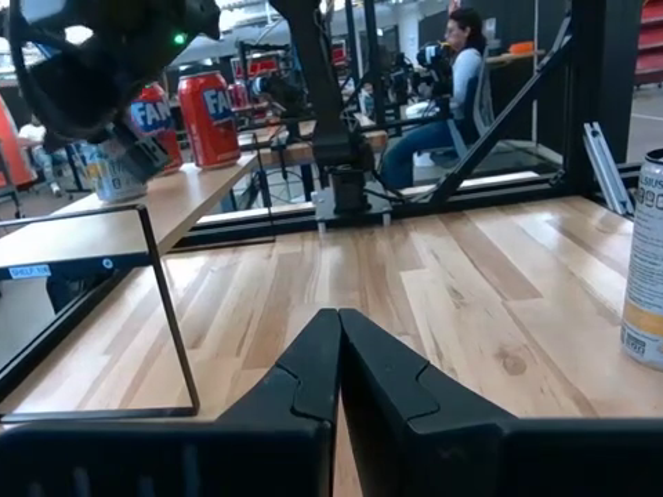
**Question:** How far is pixel column 406, row 254 from where the picture was taken?
**Answer:** 0.617 m

**Question:** How far is pixel column 511, row 80 from where the picture was taken?
**Answer:** 3.968 m

**Question:** How far is pixel column 129, row 120 from where the picture was taken?
**Answer:** 0.412 m

**Question:** How far is pixel column 475, row 307 from where the picture was taken?
**Answer:** 0.467 m

**Question:** How far is pixel column 579, row 47 from where the picture was taken?
**Answer:** 0.669 m

**Question:** How far is pixel column 397, row 359 from where the picture was taken?
**Answer:** 0.077 m

